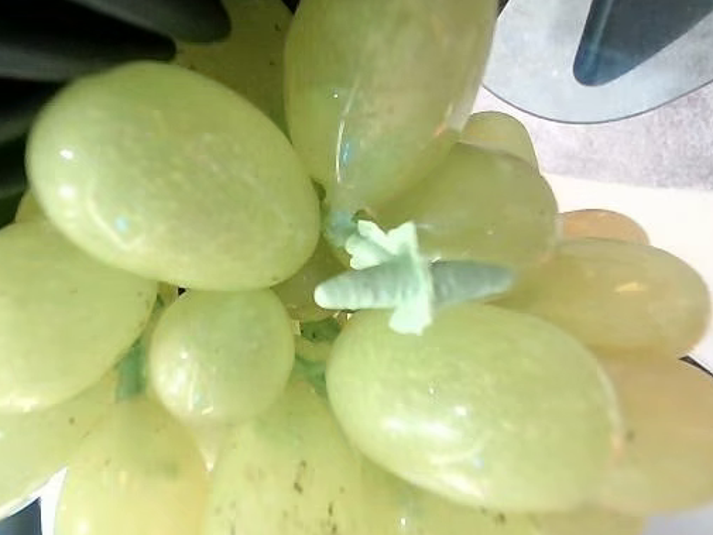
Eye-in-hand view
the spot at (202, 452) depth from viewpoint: 6.4 cm
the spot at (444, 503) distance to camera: 5.9 cm
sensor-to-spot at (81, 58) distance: 4.7 cm
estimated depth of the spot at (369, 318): 6.8 cm
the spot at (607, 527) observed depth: 6.6 cm
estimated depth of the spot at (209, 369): 6.8 cm
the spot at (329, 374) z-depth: 6.9 cm
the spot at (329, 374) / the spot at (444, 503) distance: 2.3 cm
